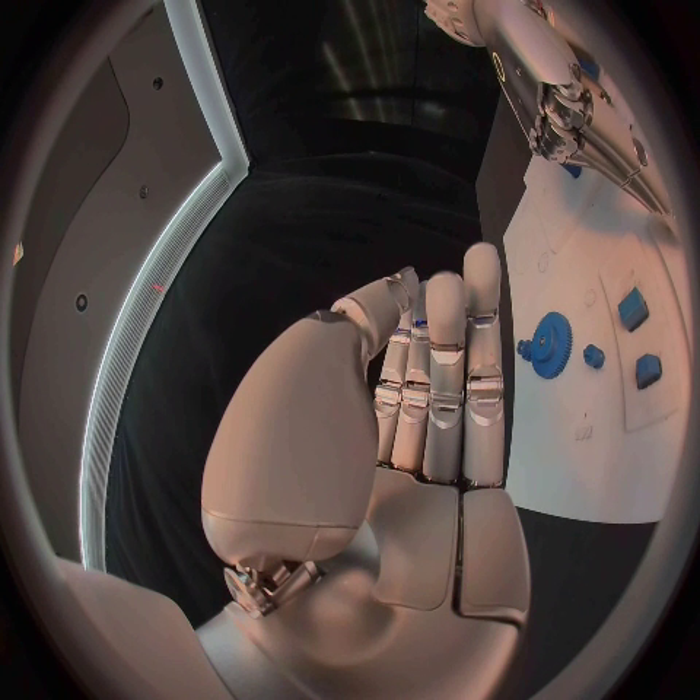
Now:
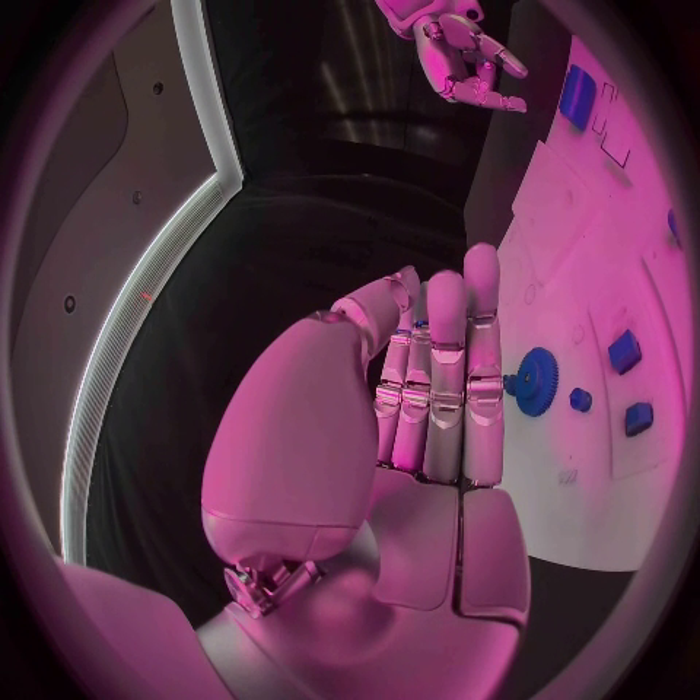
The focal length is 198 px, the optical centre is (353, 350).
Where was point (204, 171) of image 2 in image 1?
[210, 160]
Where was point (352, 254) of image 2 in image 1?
[363, 231]
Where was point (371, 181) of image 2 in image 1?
[379, 159]
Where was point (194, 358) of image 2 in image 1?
[209, 343]
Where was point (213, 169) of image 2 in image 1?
[219, 158]
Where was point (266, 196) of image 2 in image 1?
[273, 180]
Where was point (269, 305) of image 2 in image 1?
[282, 286]
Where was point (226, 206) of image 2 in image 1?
[233, 193]
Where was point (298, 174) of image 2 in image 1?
[304, 156]
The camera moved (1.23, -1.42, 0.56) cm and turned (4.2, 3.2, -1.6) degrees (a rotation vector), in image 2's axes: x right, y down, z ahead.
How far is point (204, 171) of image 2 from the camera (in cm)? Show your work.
Match in image 1: (210, 160)
Lens distortion: too large to triangulate
Estimated depth: about 90.0 cm
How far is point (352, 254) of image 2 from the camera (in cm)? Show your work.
Match in image 1: (363, 231)
Lens distortion: too large to triangulate
Estimated depth: about 76.5 cm
